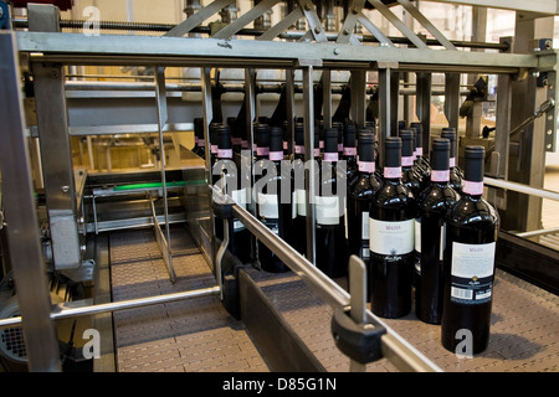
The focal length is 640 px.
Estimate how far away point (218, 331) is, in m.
1.152
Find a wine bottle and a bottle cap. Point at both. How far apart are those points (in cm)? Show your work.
Wine bottle: at (468, 263), depth ~ 93.2 cm
Bottle cap: at (475, 164), depth ~ 93.2 cm
Difference across the image ~ 14.6 cm
Depth difference = 93.2 - 93.2 = 0.0 cm
Total distance = sqrt(difference across the image**2 + depth difference**2) = sqrt(14.6**2 + 0.0**2) = 14.6 cm
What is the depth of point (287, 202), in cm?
131.6
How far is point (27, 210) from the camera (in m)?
0.766
